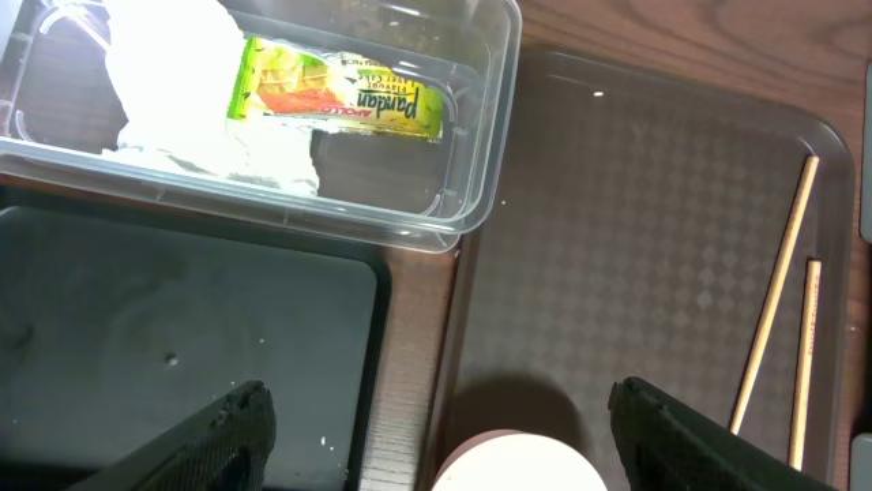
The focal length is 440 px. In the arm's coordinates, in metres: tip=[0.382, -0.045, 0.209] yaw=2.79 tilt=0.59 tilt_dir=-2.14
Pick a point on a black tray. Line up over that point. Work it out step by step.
Black tray: at (165, 306)
Going straight down, the gripper lands at: (393, 329)
Error right in the picture ≈ -0.152 m
Error up in the picture ≈ 0.016 m
Picture right, in the arm's axes = (cos(yaw), sin(yaw)) = (cos(2.79), sin(2.79)) = (-0.939, 0.344)
Picture up, in the arm's axes = (-sin(yaw), cos(yaw)) = (-0.344, -0.939)
Move = error right × picture right + error up × picture up = -0.152 × (-0.939, 0.344) + 0.016 × (-0.344, -0.939) = (0.137, -0.067) m
Target = tip + move = (0.382, -0.045) + (0.137, -0.067) = (0.519, -0.112) m
Distance to move = √(0.137² + (-0.067)²) = 0.153 m
Lined up before moving (within 0.02 m)? 0.153 ≥ 0.02, so no
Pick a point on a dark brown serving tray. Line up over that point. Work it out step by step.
Dark brown serving tray: at (621, 251)
Going straight down, the gripper lands at: (393, 329)
Error right in the picture ≈ 0.170 m
Error up in the picture ≈ 0.058 m
Picture right, in the arm's axes = (cos(yaw), sin(yaw)) = (cos(2.79), sin(2.79)) = (-0.939, 0.344)
Picture up, in the arm's axes = (-sin(yaw), cos(yaw)) = (-0.344, -0.939)
Move = error right × picture right + error up × picture up = 0.170 × (-0.939, 0.344) + 0.058 × (-0.344, -0.939) = (-0.180, 0.004) m
Target = tip + move = (0.382, -0.045) + (-0.180, 0.004) = (0.202, -0.041) m
Distance to move = √((-0.180)² + 0.004²) = 0.180 m
Lined up before moving (within 0.02 m)? 0.180 ≥ 0.02, so no
